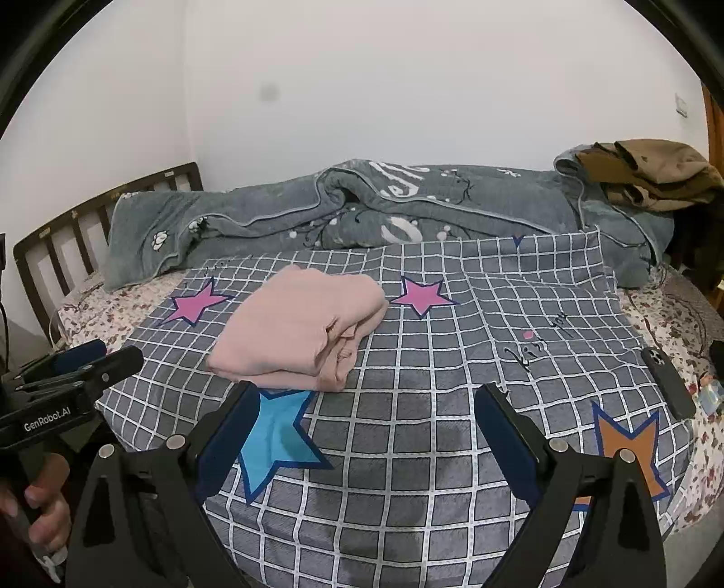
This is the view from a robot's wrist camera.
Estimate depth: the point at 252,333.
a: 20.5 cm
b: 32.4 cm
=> b
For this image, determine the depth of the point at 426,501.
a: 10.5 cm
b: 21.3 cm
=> b
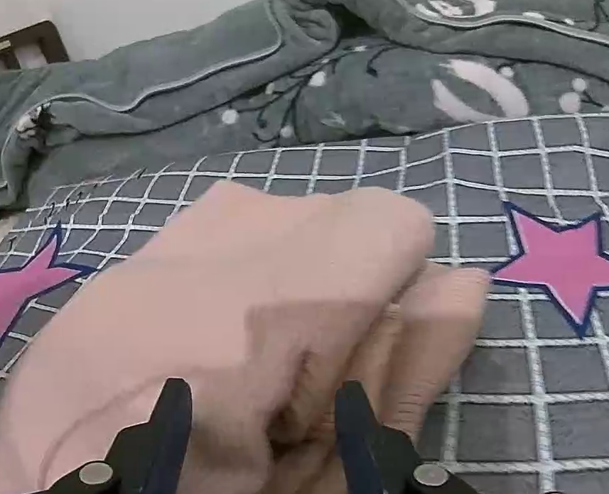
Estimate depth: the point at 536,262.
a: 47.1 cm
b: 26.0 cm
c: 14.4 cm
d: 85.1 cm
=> b
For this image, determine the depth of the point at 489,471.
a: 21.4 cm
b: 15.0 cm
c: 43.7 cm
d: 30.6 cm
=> b
